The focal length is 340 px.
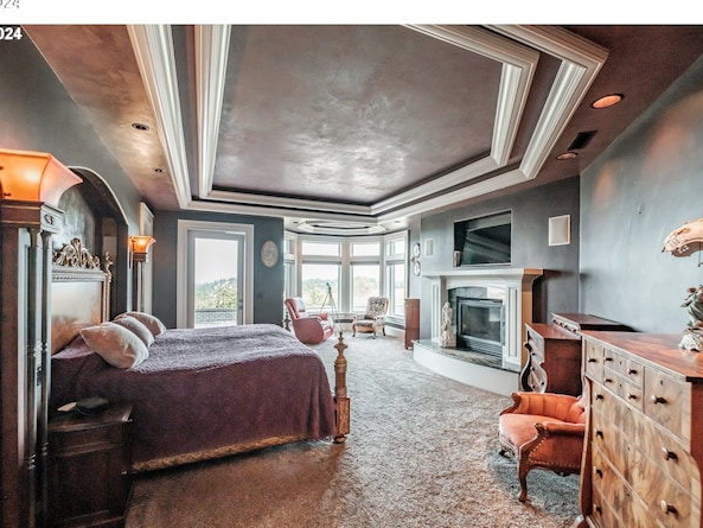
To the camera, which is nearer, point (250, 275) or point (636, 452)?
point (636, 452)

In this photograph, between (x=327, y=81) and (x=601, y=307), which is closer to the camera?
(x=327, y=81)

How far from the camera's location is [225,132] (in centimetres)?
325

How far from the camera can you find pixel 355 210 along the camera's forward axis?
21.5ft

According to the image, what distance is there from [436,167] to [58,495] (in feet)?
14.5

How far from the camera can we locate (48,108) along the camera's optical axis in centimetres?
179

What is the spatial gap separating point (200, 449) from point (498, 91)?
3346 mm

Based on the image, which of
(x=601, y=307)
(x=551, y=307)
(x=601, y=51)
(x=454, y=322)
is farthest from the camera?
(x=454, y=322)

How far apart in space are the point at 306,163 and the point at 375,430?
307 centimetres

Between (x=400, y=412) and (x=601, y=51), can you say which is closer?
(x=601, y=51)

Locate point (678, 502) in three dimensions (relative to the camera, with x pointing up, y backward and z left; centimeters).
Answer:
(-80, -115, -110)

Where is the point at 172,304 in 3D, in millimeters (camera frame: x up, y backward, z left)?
(-688, -5740, 3060)

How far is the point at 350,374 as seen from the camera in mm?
4804

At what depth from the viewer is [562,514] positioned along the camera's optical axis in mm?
2009

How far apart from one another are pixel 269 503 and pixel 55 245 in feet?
7.24

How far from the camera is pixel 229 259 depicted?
250 inches

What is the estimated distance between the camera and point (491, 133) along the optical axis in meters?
3.26

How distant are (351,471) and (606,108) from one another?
10.0ft

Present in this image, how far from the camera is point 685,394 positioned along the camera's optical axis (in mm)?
1105

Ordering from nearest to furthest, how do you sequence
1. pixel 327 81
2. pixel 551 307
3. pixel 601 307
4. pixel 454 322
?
pixel 327 81
pixel 601 307
pixel 551 307
pixel 454 322

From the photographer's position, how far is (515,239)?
4559 mm

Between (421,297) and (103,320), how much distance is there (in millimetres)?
4991

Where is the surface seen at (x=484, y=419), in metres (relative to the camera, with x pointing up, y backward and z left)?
(-1.52, -3.33, -1.30)
